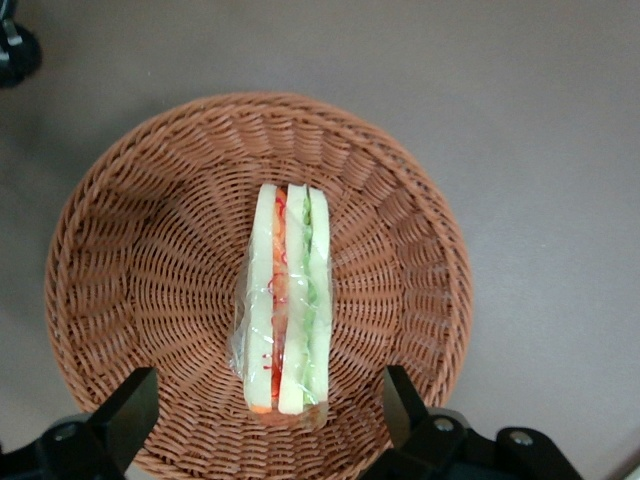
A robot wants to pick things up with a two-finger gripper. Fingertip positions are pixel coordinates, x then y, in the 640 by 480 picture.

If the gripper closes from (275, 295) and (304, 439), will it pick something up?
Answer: No

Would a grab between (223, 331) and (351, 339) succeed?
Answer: Yes

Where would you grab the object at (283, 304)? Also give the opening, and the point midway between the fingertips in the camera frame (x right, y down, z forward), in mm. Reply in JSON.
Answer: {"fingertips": [[222, 318], [353, 333]], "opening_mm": 76, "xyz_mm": [-20, 47, 225]}

